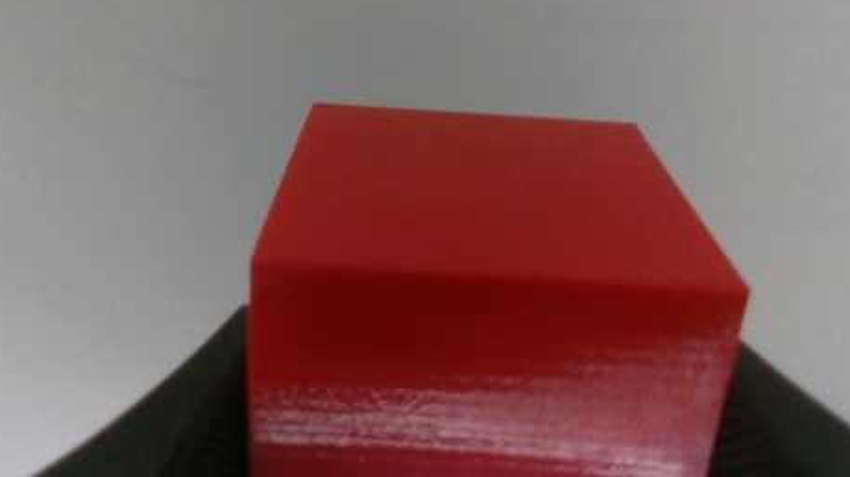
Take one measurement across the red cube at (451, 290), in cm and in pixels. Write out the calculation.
True span ≈ 4.9 cm
Opposite edges: (252, 290), (745, 290)
Apparent span = 745 - 252 = 493 px
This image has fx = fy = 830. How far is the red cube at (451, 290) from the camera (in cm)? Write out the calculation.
Distance from the camera = focal length × true span / apparent span = 830 × 4.9 / 493 = 8.2 cm
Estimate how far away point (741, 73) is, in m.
0.215
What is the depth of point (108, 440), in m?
0.081
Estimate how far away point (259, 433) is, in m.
0.089
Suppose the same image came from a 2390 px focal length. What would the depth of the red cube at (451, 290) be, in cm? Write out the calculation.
Distance from the camera = focal length × true span / apparent span = 2390 × 4.9 / 493 = 23.8 cm
